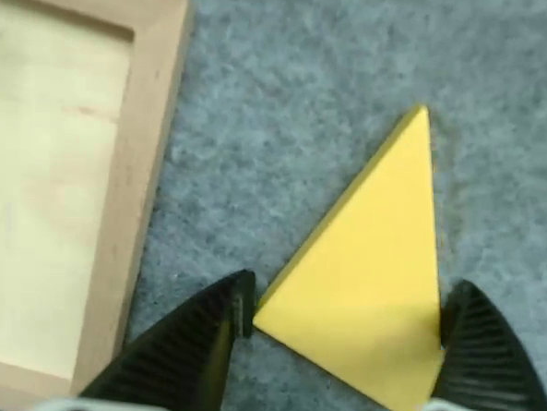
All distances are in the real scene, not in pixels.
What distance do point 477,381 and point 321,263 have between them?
41 millimetres

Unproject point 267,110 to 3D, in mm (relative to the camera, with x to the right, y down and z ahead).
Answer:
(-2, -23, 100)

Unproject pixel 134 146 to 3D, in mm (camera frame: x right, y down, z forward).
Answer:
(-31, -13, 94)

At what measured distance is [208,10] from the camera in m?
0.093

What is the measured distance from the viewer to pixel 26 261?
113mm

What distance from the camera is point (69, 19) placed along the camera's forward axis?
91 millimetres

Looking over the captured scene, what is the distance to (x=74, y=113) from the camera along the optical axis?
99mm

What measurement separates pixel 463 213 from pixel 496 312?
25 mm

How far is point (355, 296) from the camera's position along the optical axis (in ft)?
0.344

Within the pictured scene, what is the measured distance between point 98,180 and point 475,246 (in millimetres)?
98

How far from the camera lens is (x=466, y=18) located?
0.092m

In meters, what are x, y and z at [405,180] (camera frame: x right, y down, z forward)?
(0.030, -0.006, 0.094)

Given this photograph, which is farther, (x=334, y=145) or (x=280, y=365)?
(x=280, y=365)

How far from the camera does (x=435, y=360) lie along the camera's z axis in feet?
0.363

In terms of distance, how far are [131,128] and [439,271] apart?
84 mm

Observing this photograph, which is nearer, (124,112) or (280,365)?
(124,112)

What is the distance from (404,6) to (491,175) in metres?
0.046

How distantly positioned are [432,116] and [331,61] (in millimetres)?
27

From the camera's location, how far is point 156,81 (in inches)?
3.53

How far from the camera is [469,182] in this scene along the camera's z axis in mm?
103
